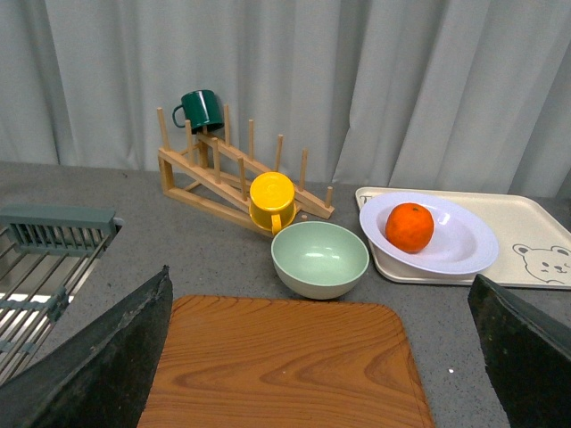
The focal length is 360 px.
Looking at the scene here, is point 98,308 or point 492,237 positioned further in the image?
point 492,237

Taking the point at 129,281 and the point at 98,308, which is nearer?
the point at 98,308

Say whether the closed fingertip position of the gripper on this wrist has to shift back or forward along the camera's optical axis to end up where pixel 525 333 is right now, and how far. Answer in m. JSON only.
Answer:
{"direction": "back", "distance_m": 0.024}

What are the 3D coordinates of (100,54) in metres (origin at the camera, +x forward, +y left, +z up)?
(0.666, 0.349, 0.312)

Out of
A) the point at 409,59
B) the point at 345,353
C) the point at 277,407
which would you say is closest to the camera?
the point at 277,407

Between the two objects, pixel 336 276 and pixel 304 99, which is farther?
pixel 304 99

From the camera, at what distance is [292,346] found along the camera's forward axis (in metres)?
0.421

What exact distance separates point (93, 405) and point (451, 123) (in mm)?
766

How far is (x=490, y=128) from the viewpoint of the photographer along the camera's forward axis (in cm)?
71.2

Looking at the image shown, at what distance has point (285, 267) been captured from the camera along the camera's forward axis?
20.49 inches

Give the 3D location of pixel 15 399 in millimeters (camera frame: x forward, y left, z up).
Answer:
(58, 44, -29)

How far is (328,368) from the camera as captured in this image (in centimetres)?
40.0

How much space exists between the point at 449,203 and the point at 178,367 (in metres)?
0.556

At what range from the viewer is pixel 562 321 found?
49.4 cm

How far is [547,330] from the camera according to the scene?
75mm

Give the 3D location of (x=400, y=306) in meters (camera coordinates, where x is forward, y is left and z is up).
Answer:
(0.498, -0.161, -0.121)

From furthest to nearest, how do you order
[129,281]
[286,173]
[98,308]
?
[286,173] → [129,281] → [98,308]

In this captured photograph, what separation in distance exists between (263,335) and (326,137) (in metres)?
0.445

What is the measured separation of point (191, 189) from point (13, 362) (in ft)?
1.327

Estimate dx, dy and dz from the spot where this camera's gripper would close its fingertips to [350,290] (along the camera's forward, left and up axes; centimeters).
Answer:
(41.7, -8.4, -8.4)

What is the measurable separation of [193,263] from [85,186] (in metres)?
0.352

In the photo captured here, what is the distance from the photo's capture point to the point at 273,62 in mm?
663

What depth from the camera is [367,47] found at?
24.55 inches

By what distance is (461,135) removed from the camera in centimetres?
72.8

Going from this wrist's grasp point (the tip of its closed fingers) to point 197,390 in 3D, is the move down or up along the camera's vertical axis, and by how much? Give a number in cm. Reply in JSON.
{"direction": "down", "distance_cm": 16.0}

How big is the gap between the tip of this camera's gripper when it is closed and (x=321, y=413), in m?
0.312

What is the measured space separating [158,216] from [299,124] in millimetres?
327
